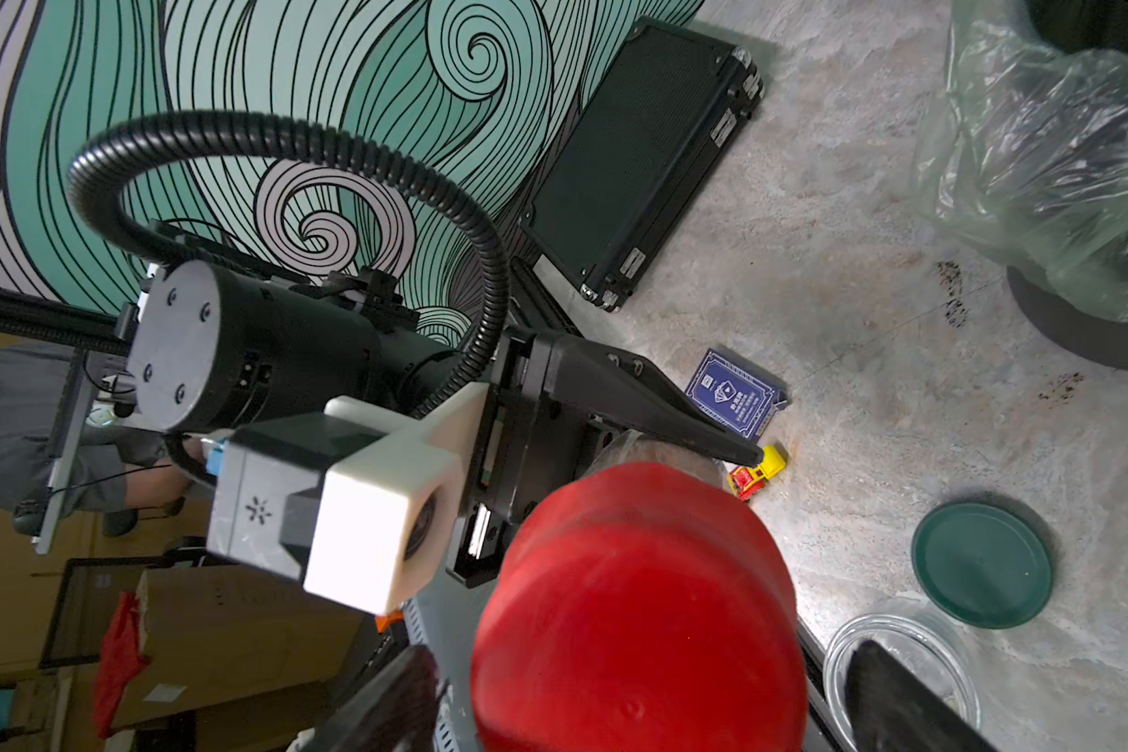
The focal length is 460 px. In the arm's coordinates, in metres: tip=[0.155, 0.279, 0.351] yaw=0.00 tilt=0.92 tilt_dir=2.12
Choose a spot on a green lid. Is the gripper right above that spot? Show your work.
Green lid: at (982, 562)
Going straight down, the gripper lands at: (635, 667)
Error right in the picture: about 0.068 m
Error up in the picture: about 0.016 m
Picture right, in the arm's axes = (cos(yaw), sin(yaw)) = (cos(0.00), sin(0.00)) = (1.000, 0.000)
Picture up, in the arm's axes = (-sin(yaw), cos(yaw)) = (0.000, 1.000)
Move = error right * picture right + error up * picture up = 0.068 * (1.000, 0.000) + 0.016 * (0.000, 1.000) = (0.068, 0.016) m
New position = tip + move = (0.155, 0.279) + (0.068, 0.016) = (0.223, 0.295) m
Distance to move = sqrt(0.068^2 + 0.016^2) = 0.070 m
Lined up (within 0.02 m)? 0.070 >= 0.02, so no
